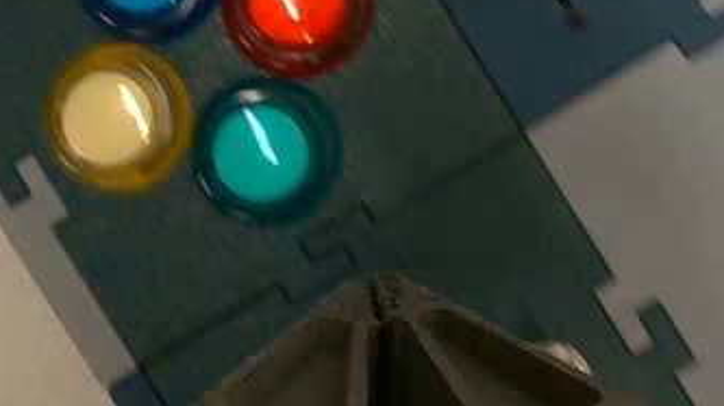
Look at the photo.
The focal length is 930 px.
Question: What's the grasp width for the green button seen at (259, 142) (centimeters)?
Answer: Around 2.0cm, I'd say.

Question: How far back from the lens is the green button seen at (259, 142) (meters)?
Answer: It's about 0.195m away.

